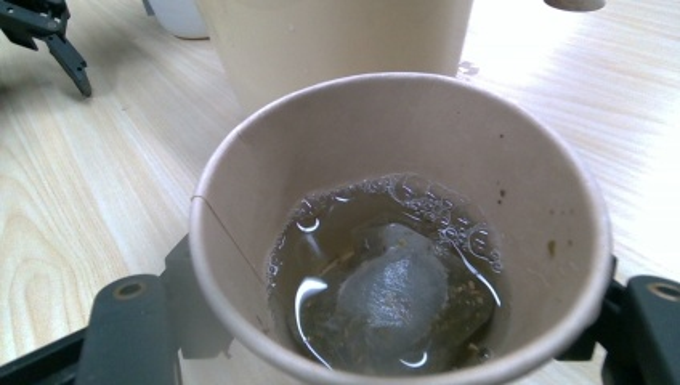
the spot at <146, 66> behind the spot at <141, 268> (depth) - 13.6cm
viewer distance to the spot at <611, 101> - 21.4cm
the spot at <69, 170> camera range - 20.8cm
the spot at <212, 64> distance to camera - 28.6cm
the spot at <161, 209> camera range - 18.1cm
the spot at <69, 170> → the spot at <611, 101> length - 33.3cm
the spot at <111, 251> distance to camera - 16.6cm
